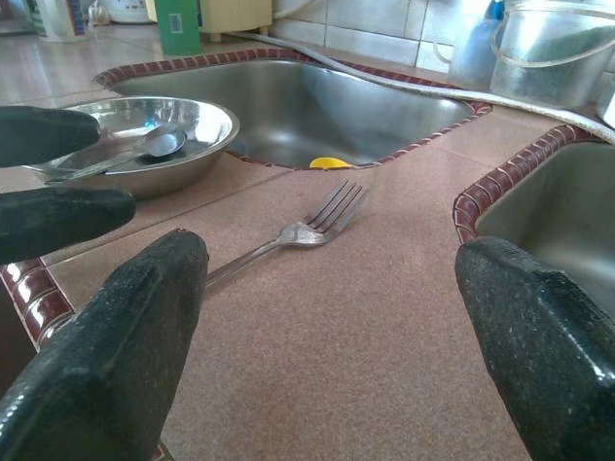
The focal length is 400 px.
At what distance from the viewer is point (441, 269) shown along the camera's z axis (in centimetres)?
19.6

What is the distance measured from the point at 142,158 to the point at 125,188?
6.2 cm

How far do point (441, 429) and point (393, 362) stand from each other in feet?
0.092

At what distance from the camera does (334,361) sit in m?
0.149

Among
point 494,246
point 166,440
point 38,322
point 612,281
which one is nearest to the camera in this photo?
point 494,246

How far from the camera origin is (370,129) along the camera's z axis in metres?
0.596

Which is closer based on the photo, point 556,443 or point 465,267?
point 556,443

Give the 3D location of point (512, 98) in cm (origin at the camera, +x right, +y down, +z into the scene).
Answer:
(22.1, -14.2, 42.0)

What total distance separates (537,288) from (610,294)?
449 mm

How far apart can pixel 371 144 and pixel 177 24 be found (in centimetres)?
33.9

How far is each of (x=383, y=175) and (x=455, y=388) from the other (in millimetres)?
170

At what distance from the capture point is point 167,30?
22.67 inches

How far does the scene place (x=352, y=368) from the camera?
0.147m

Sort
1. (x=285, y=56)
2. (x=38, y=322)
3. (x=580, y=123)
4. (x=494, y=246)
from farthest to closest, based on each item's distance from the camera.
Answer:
1. (x=285, y=56)
2. (x=580, y=123)
3. (x=38, y=322)
4. (x=494, y=246)

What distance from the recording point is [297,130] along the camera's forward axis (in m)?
0.691

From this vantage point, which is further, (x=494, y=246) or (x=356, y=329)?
(x=356, y=329)

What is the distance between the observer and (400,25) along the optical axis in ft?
1.949

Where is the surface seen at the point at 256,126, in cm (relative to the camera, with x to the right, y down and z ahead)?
(-9.1, -18.4, 69.3)

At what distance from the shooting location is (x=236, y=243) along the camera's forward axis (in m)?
0.209

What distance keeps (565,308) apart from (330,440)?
0.088m

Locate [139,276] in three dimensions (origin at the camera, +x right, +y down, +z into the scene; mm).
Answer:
(-30, 8, 70)

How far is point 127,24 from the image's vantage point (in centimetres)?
84.8

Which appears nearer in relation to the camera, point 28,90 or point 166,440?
point 166,440
